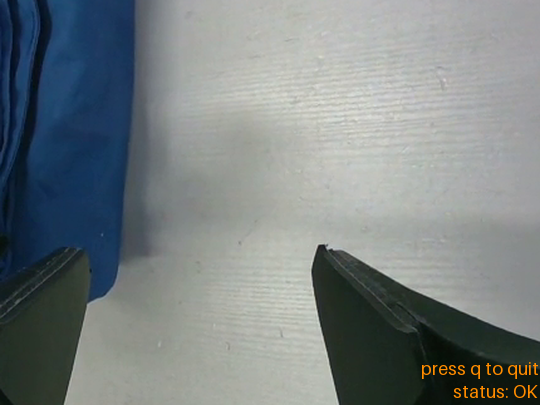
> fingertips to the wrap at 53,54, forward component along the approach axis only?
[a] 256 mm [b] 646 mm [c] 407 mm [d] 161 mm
d
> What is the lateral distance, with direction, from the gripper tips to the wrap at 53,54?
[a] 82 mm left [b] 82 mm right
a
